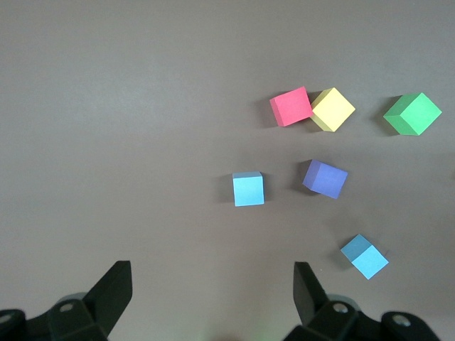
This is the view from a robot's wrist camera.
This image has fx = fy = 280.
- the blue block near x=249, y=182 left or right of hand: right
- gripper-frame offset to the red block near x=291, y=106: right 0.13 meters / up 0.16 meters / forward 0.39 meters
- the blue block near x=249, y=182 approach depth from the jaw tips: 0.40 meters
